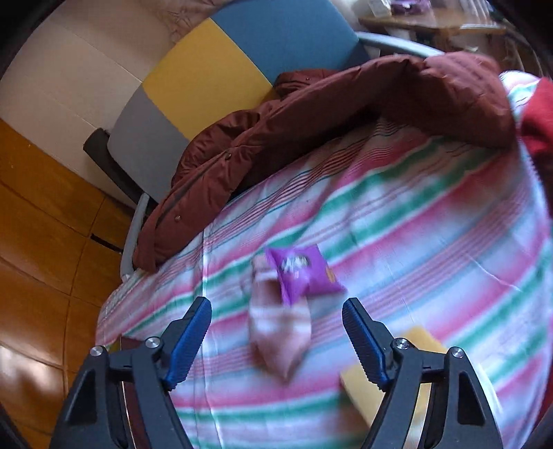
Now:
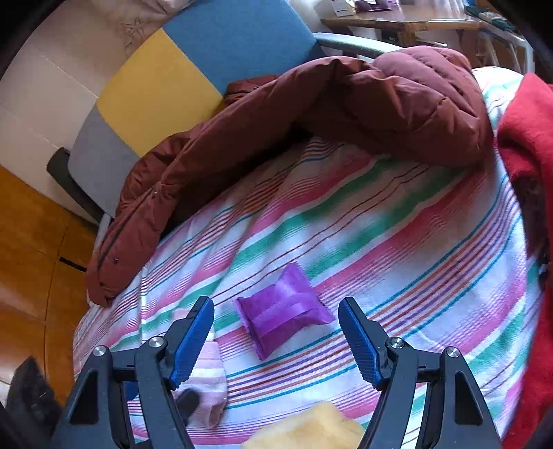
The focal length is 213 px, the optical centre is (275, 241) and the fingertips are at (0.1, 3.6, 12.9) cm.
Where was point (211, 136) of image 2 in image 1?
[300, 104]
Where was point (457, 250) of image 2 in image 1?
[498, 207]
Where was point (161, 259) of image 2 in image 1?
[228, 219]
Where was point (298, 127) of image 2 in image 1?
[367, 110]
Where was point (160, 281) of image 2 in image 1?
[230, 237]
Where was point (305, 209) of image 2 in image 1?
[382, 170]
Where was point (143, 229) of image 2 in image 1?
[214, 188]
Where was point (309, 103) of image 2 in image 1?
[384, 89]
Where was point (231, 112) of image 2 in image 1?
[321, 87]
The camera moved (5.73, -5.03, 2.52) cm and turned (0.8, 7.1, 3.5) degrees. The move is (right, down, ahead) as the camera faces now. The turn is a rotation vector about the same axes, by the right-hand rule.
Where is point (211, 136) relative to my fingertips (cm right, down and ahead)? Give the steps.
In image 1: (300, 104)
Lens distortion: too large to triangulate
Depth by eye ≈ 18.5 cm
Right of the camera ≈ -6.3 cm
Down from the camera ≈ -10.4 cm
Offset = (right, down, depth) - fingertips = (-6.3, -10.4, 18.5) - (0.1, 3.6, 12.9) = (-6.4, -14.0, 5.6) cm
Would the fingertips close on that exact spot? no
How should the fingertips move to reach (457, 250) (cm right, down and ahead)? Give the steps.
In image 1: (498, 207)
Lens distortion: too large to triangulate
Depth by eye ≈ 11.4 cm
Right of the camera ≈ 13.4 cm
Down from the camera ≈ 0.7 cm
Offset = (right, down, depth) - fingertips = (13.4, 0.7, 11.4) - (0.1, 3.6, 12.9) = (13.3, -2.9, -1.5) cm
Would the fingertips close on that exact spot? no
